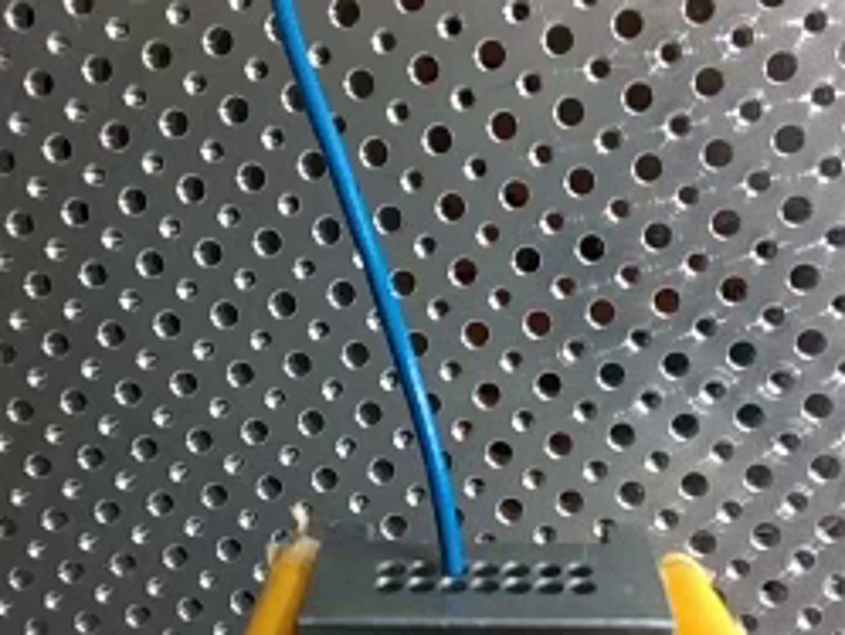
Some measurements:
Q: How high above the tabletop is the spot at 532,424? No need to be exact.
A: 0 cm
